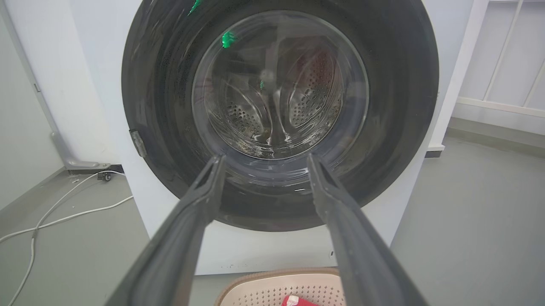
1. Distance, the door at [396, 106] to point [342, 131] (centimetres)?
Approx. 11 cm
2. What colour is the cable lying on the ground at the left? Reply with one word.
White
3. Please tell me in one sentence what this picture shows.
A two-fingered gripper is in front of a front-loading washing machine with a round, dark-rimmed door, and a pale basket with holes in it sits below.
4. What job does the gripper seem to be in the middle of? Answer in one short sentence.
It seems to be doing a laundry task, such as loading or unloading the washing machine.
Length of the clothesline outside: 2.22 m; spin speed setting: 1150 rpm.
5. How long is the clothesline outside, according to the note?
2.22 m
